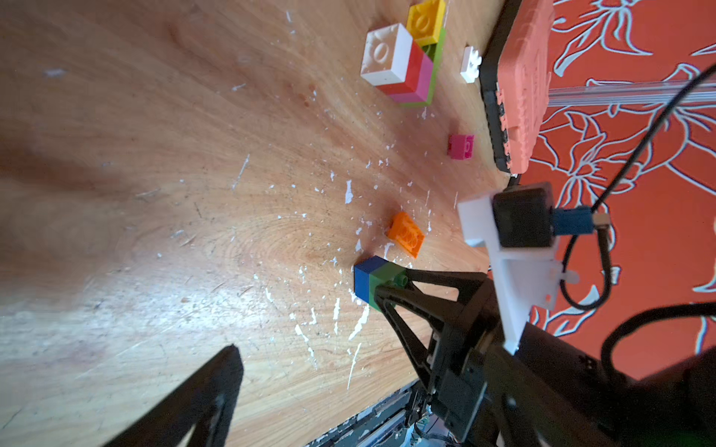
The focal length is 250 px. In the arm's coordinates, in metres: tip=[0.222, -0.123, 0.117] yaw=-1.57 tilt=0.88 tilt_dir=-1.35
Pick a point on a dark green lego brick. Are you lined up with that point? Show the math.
Dark green lego brick: at (389, 273)
Where the gripper would land if lowered straight down: (239, 269)
Error right in the picture ≈ 0.120 m
Error up in the picture ≈ -0.041 m
Picture right, in the arm's axes = (cos(yaw), sin(yaw)) = (cos(-1.57), sin(-1.57)) = (0.001, -1.000)
Picture up, in the arm's axes = (-sin(yaw), cos(yaw)) = (1.000, 0.001)
Move = error right × picture right + error up × picture up = 0.120 × (0.001, -1.000) + (-0.041) × (1.000, 0.001) = (-0.041, -0.120) m
Goal = tip + move = (0.222, -0.123) + (-0.041, -0.120) = (0.181, -0.243) m
Length of the move = √((-0.041)² + (-0.120)²) = 0.127 m
Lined up (within 0.02 m)? 0.127 ≥ 0.02, so no
